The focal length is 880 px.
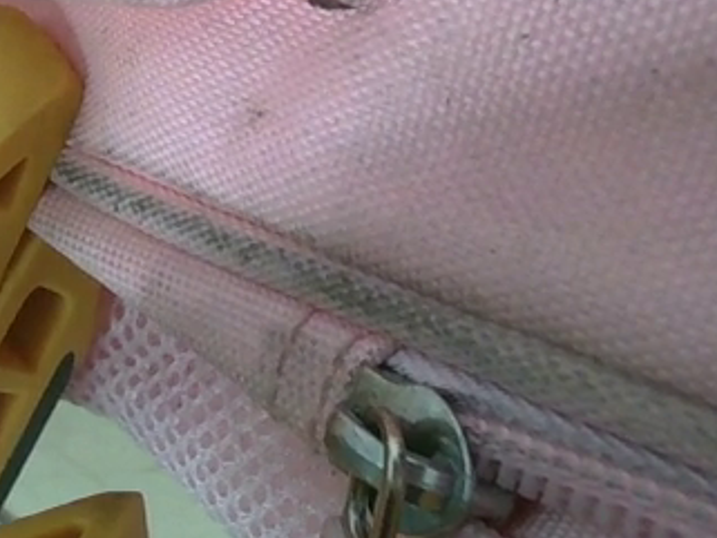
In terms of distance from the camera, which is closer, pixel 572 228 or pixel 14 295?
pixel 572 228

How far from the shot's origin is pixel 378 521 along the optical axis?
72mm

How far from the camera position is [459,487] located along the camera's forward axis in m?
0.069

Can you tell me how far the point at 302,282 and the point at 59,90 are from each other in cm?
3.3

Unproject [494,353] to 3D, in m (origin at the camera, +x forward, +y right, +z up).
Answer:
(0.073, 0.011, -0.007)

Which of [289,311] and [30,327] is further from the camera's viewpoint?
[30,327]

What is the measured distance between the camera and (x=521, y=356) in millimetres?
72

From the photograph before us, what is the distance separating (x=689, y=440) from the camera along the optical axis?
66 millimetres

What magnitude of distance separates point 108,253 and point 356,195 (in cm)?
2.8

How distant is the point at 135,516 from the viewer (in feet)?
0.287

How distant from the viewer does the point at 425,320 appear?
76 millimetres

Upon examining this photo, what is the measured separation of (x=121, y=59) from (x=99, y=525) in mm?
46

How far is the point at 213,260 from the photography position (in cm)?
8.4

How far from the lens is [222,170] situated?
83 millimetres

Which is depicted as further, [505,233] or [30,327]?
[30,327]

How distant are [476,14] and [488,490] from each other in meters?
0.036

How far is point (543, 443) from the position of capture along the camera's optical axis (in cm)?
6.8

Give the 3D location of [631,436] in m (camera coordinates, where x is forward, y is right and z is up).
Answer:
(0.067, 0.020, -0.012)

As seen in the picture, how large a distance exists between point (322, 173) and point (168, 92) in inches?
0.76

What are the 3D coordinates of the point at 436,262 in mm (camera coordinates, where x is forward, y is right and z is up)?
(75, 6, 1)
